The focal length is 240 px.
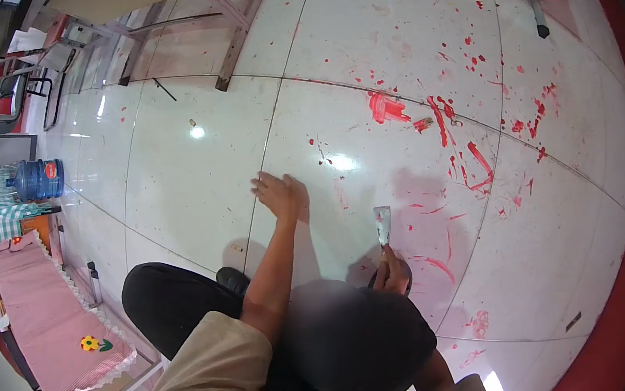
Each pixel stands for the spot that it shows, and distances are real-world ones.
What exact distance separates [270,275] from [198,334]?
0.579 feet

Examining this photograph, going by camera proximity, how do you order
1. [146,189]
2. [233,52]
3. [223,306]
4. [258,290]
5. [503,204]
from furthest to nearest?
1. [146,189]
2. [233,52]
3. [503,204]
4. [258,290]
5. [223,306]

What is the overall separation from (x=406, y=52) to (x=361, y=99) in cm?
19.1

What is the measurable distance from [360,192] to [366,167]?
63mm

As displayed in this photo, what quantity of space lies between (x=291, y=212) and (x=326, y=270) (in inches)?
8.19

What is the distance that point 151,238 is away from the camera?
77.2cm

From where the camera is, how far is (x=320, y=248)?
24.29 inches

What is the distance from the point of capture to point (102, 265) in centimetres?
92.1

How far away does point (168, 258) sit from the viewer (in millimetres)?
759

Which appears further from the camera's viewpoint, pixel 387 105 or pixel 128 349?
pixel 128 349

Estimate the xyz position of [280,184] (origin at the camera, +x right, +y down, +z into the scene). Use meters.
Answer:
(-0.073, -0.025, 0.551)

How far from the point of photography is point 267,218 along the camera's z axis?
65.0 cm

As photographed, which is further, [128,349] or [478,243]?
[128,349]

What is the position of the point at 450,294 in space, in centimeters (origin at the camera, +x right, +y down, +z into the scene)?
(38.4, 27.0, 55.1)

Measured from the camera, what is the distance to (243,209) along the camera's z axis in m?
0.660

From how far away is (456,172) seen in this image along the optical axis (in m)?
0.525

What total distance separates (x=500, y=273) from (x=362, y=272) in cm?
42.6

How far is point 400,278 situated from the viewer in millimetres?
490

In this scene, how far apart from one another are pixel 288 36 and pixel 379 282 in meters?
0.688

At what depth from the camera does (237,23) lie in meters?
0.568

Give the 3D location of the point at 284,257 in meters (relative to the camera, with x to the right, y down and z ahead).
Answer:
(-0.053, 0.120, 0.455)

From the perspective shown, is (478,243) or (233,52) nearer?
(478,243)

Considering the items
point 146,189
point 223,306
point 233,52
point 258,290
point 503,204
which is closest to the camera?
point 223,306
